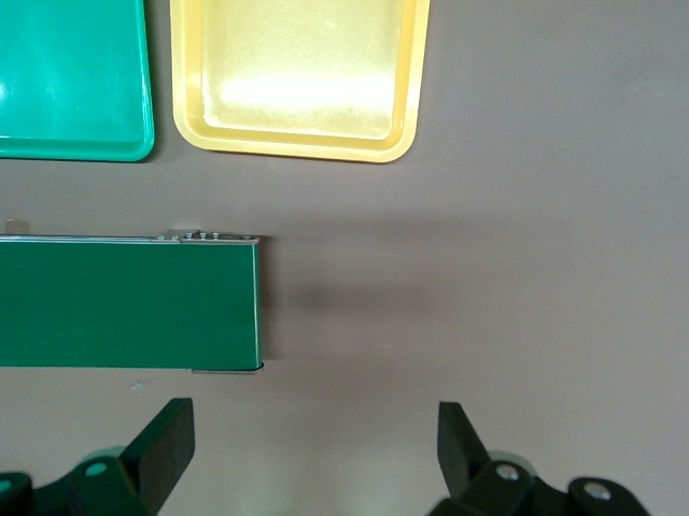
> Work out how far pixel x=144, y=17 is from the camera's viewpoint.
44.8 centimeters
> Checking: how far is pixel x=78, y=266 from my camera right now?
45.0 centimeters
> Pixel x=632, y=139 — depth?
48.4 centimeters
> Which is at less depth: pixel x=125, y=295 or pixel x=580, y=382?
pixel x=125, y=295
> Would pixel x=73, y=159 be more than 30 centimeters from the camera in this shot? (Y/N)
Y
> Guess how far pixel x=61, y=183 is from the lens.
49.4 centimeters
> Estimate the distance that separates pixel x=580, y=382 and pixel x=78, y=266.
64.6 centimeters
